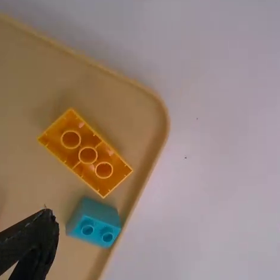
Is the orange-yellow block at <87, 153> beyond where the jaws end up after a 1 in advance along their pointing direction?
Yep.
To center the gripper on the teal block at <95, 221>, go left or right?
Left.
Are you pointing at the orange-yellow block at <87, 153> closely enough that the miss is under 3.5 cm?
Nope.
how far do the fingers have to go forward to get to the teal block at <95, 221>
Still 6.0 cm.
